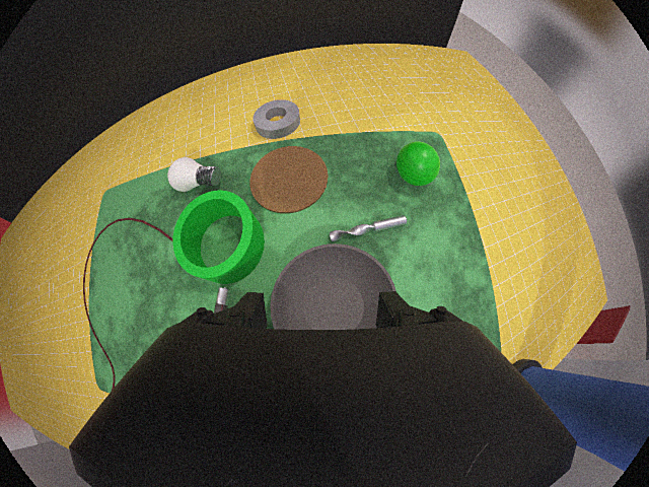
gripper approach distance the bowl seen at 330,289 = 129 mm
TCP centering move for the roll of tape seen at 280,126 = Left 57 mm and up 146 mm
side shift to align with the ball = Right 111 mm
lateral correction for the battery = Left
the bulb horizontal offset from tool tip = Left 165 mm
lateral gap from the jaws to the roll of tape seen at 200,223 = Left 147 mm
